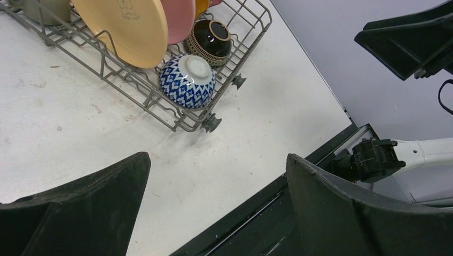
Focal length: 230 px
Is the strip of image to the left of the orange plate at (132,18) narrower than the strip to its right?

yes

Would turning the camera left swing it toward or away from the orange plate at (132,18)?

toward

